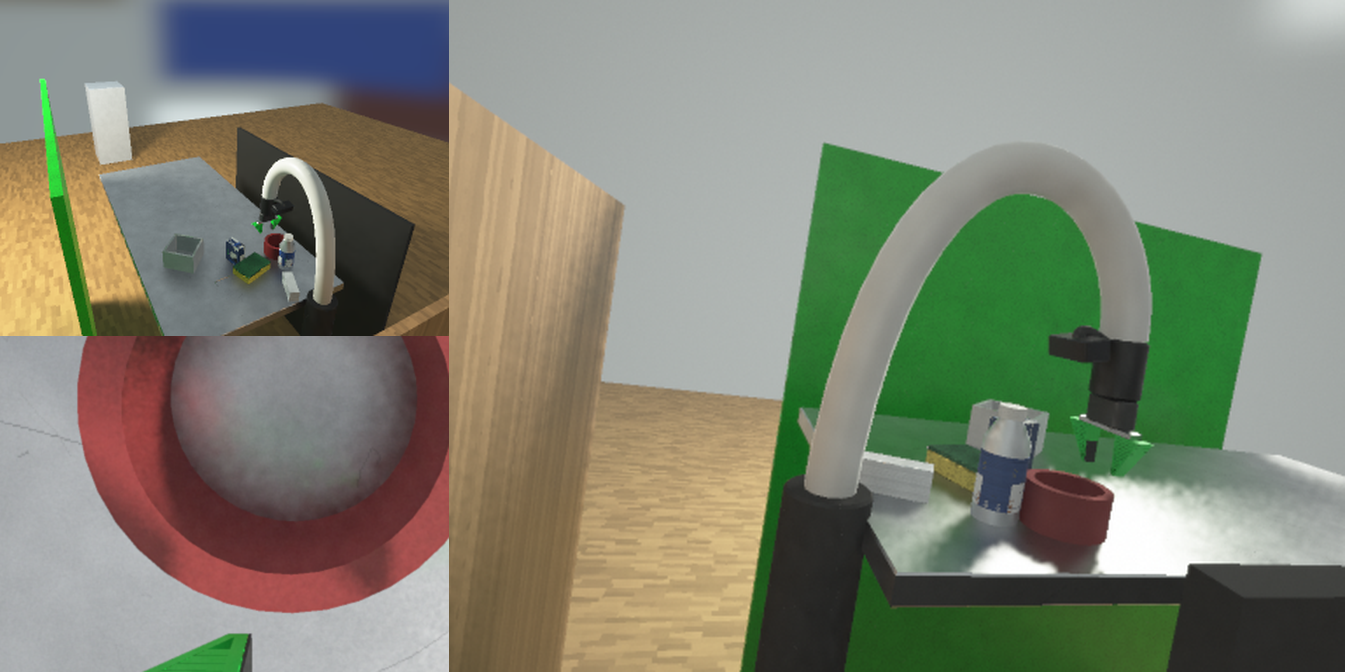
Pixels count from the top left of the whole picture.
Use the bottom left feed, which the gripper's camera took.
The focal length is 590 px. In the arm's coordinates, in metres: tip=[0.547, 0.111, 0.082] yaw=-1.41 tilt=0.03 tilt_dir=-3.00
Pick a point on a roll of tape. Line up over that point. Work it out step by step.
Roll of tape: at (229, 534)
Where the gripper would land: (342, 566)
Error right in the image ≈ -0.032 m
Error up in the image ≈ 0.019 m
Image right, in the arm's axes = (cos(yaw), sin(yaw)) = (cos(-1.41), sin(-1.41)) = (0.160, -0.987)
Image up, in the arm's axes = (-sin(yaw), cos(yaw)) = (0.987, 0.160)
Move = error right * image right + error up * image up = -0.032 * (0.160, -0.987) + 0.019 * (0.987, 0.160) = (0.014, 0.035) m
Target = tip + move = (0.547, 0.111) + (0.014, 0.035) = (0.561, 0.146) m
Distance to move = sqrt(0.014^2 + 0.035^2) = 0.038 m
Lined up before the move (within 0.02 m)? 0.038 >= 0.02, so no
